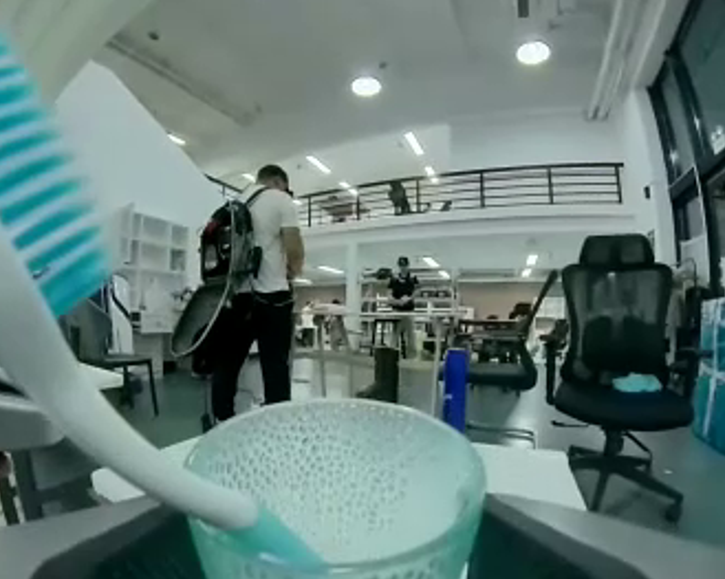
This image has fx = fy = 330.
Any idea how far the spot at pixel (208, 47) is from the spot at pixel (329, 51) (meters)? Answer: 2.105 m
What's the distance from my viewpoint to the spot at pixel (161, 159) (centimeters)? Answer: 364.1 cm
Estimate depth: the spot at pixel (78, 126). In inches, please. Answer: 94.4 in
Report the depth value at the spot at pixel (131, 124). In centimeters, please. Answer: 313.4 cm
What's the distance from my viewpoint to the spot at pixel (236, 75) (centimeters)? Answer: 564.4 cm
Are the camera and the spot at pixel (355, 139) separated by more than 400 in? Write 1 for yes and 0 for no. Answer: 0
